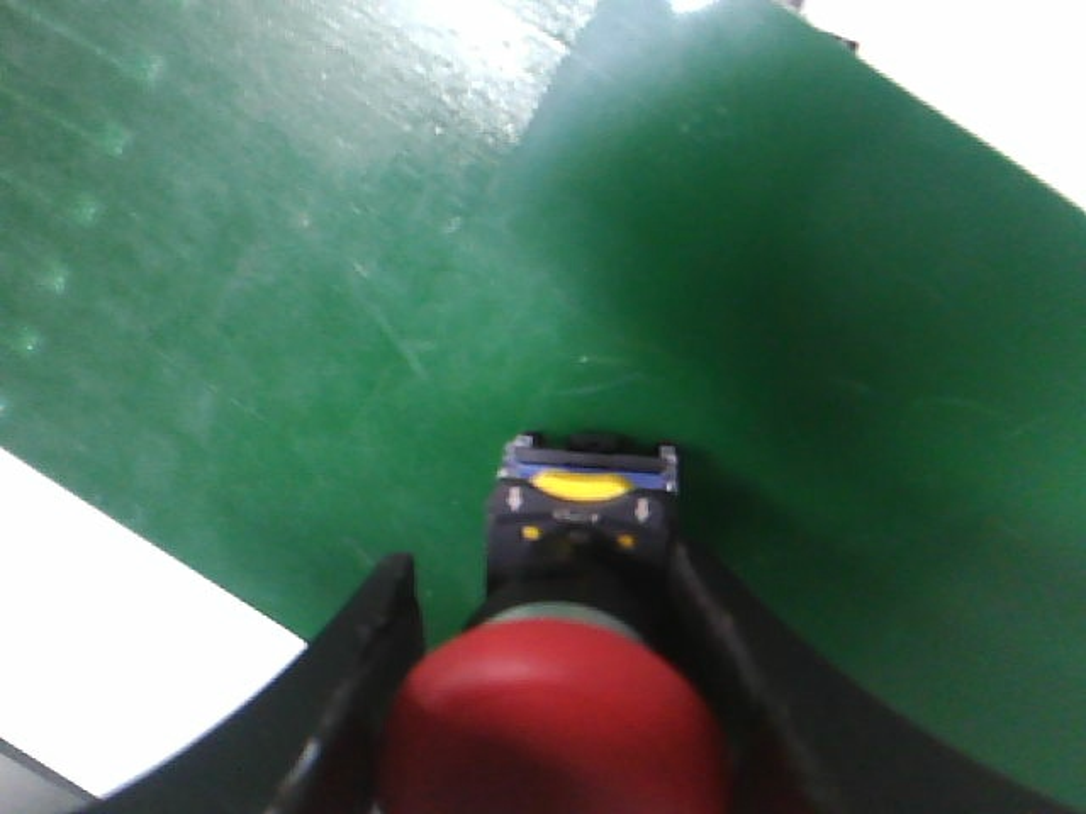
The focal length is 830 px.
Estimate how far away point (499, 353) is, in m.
0.151
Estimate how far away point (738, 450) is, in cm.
15.0
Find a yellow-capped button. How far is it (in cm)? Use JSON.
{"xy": [582, 487], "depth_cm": 11.2}
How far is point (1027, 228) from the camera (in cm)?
13.4
